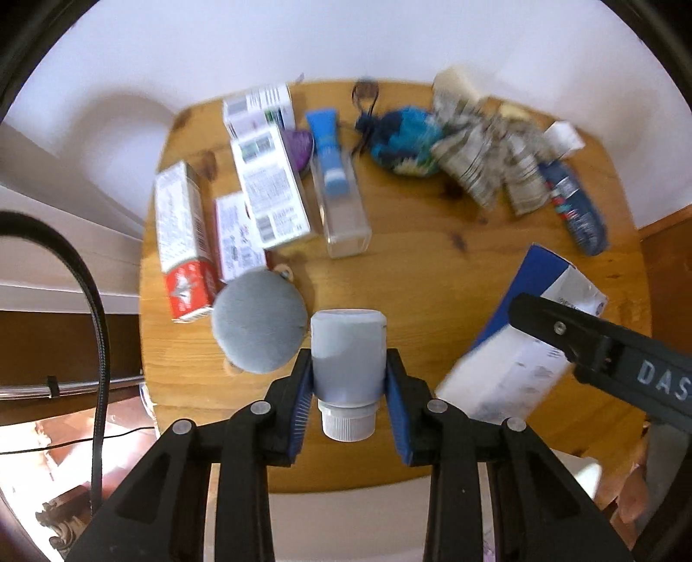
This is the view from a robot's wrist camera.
The distance between the lens and point (x=396, y=423) is 3.3 inches.
The z-distance from the camera to point (x=368, y=453) is 7.1 inches.
A string stretched from point (x=341, y=470) to point (x=177, y=266) would measure 8.0 inches.
